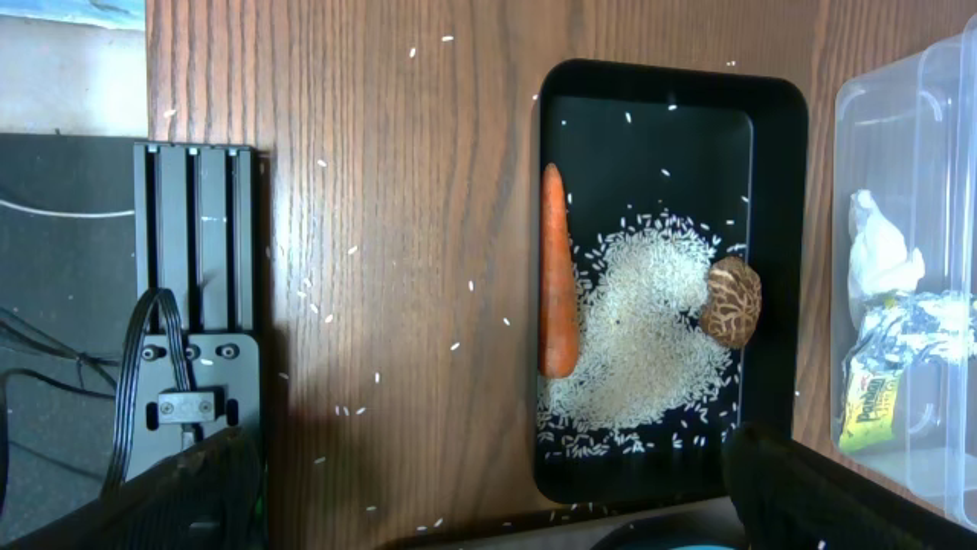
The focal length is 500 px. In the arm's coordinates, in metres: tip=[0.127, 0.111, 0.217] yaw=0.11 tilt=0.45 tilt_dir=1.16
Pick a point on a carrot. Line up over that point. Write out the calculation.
Carrot: pixel (557, 295)
Where the gripper would land: (408, 304)
Offset right in the image: about 0.090 m
Offset up in the image: about 0.007 m
Image right, in the arm's axes = (cos(yaw), sin(yaw)) = (cos(0.11), sin(0.11)) = (0.994, 0.110)
Image up, in the arm's axes = (-sin(yaw), cos(yaw)) = (-0.110, 0.994)
Move = offset right * image right + offset up * image up = 0.090 * (0.994, 0.110) + 0.007 * (-0.110, 0.994) = (0.089, 0.017) m
Target = tip + move = (0.127, 0.111) + (0.089, 0.017) = (0.216, 0.128) m
Distance to move = sqrt(0.089^2 + 0.017^2) = 0.091 m
Lined up to begin with (within 0.02 m)? 0.091 >= 0.02, so no
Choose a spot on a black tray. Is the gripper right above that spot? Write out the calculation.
Black tray: pixel (727, 139)
Where the gripper would land: (408, 304)
Offset right in the image: about 0.225 m
Offset up in the image: about 0.115 m
Image right, in the arm's axes = (cos(yaw), sin(yaw)) = (cos(0.11), sin(0.11)) = (0.994, 0.110)
Image up, in the arm's axes = (-sin(yaw), cos(yaw)) = (-0.110, 0.994)
Move = offset right * image right + offset up * image up = 0.225 * (0.994, 0.110) + 0.115 * (-0.110, 0.994) = (0.211, 0.139) m
Target = tip + move = (0.127, 0.111) + (0.211, 0.139) = (0.338, 0.250) m
Distance to move = sqrt(0.211^2 + 0.139^2) = 0.253 m
Lined up (within 0.02 m)? 0.253 >= 0.02, so no
